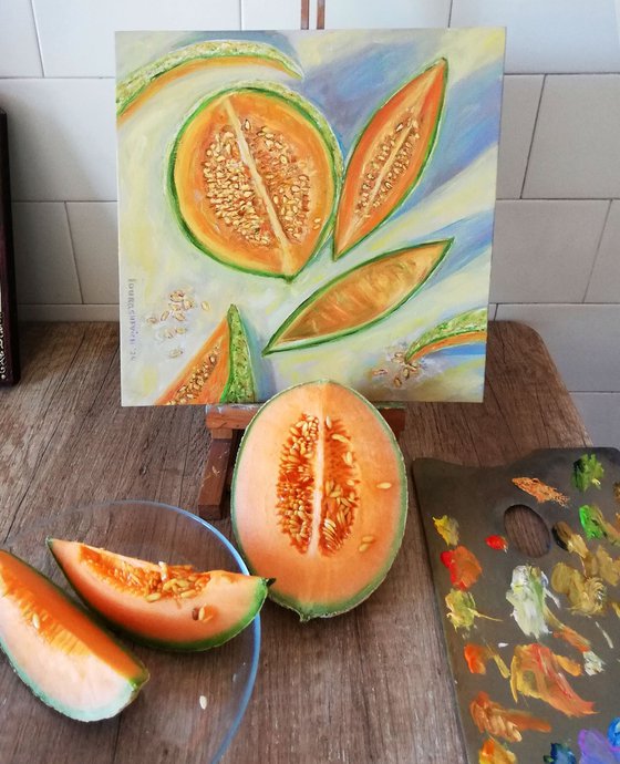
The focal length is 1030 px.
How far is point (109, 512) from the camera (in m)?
0.809
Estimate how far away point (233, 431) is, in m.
0.887
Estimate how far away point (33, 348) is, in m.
1.037
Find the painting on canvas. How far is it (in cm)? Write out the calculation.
Location: (306, 212)
Endpoints: (123, 301), (498, 119)
Apparent size = sqrt((498 - 123)^2 + (301 - 119)^2) = 417 px
True size ≈ 33.0 cm
Depth = focal length * true size / apparent size = 1030 * 33.0 / 417 = 81.5 cm
